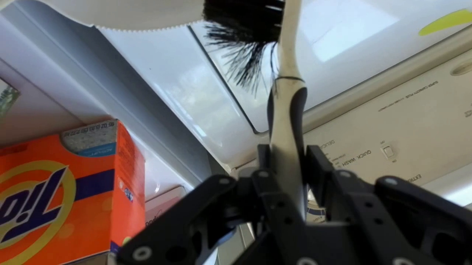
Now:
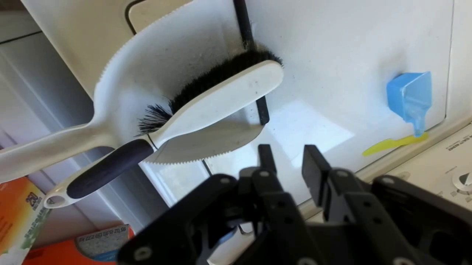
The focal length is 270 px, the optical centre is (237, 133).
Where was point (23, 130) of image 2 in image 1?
out of view
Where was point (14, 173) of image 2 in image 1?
out of view
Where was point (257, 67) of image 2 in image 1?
out of view
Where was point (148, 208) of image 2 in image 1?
[149, 105]
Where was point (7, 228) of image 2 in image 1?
out of view
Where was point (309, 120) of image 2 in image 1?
out of view
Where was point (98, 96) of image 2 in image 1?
out of view
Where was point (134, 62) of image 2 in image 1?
out of view
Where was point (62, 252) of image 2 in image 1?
[46, 147]
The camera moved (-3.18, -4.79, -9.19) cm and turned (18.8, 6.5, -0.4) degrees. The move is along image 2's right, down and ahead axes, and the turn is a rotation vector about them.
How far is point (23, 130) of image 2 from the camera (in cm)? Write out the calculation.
In image 1: out of view, so can't triangulate
Depth by eye ≈ 32.9 cm
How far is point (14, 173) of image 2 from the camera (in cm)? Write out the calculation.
In image 1: out of view, so can't triangulate
Depth by eye ≈ 27.9 cm
